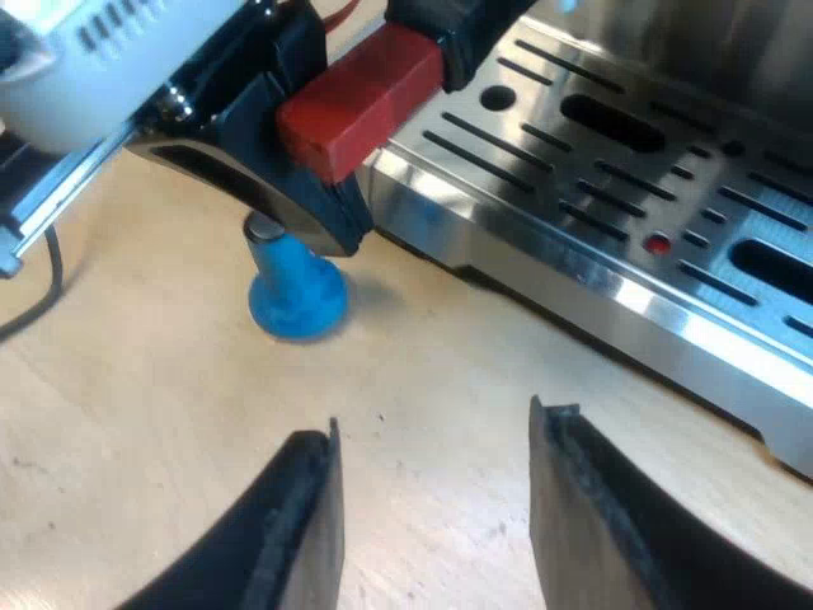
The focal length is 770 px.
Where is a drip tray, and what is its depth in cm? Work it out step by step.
Pixel: (639, 206)
Opposite edges: (584, 329), (716, 100)
Apparent size = √((716 - 584)² + (329 - 100)²) = 264 px
Physical size ≈ 13.0 cm
Depth = focal length × physical size / apparent size = 770 × 13.0 / 264 = 37.9 cm
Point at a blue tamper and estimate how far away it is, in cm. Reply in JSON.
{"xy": [297, 295], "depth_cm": 36.7}
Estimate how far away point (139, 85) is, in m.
0.173
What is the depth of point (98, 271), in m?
0.427
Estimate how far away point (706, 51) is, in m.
0.364
